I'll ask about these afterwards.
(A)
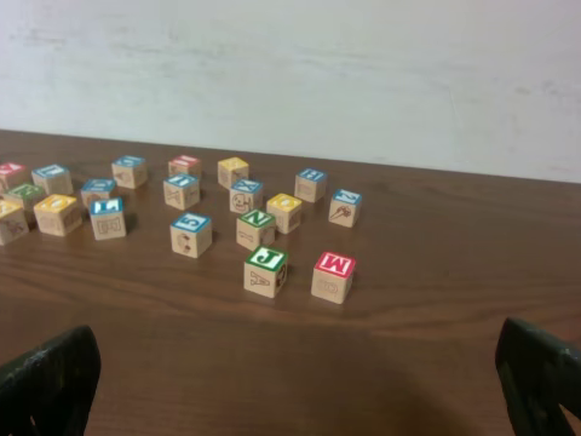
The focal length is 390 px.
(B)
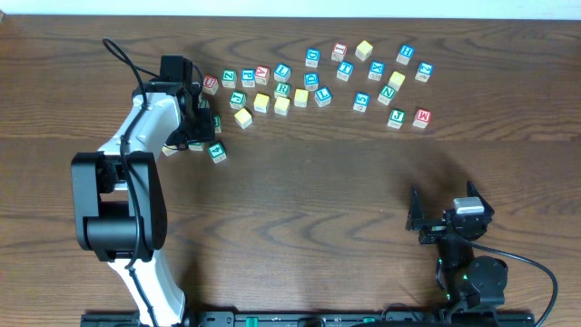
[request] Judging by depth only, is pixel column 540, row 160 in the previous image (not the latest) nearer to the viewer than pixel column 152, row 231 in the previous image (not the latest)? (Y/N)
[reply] N.
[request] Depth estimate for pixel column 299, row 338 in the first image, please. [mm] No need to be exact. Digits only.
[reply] 311
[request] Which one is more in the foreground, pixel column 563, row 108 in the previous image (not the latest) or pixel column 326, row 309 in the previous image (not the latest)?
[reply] pixel column 326, row 309 in the previous image (not the latest)
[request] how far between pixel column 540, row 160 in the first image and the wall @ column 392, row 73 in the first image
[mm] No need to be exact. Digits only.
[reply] 272
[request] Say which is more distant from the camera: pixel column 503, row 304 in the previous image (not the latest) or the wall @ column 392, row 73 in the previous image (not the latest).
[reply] wall @ column 392, row 73 in the previous image (not the latest)
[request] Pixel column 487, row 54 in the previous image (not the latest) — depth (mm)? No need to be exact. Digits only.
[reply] 528
